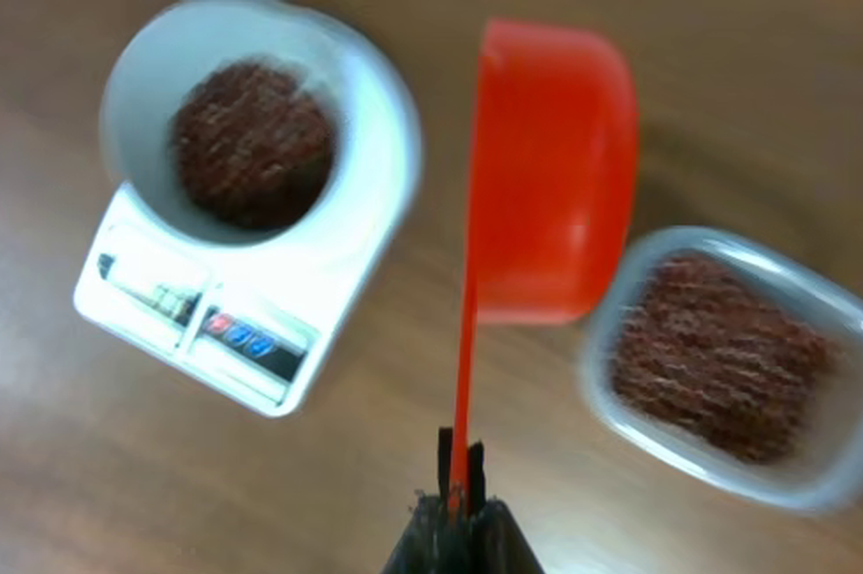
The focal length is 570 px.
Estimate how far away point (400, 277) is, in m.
0.370
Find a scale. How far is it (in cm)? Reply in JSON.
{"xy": [224, 298], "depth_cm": 35.1}
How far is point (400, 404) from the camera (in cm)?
37.6
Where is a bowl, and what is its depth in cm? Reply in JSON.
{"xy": [862, 404], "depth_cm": 30.7}
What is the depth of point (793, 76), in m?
0.362
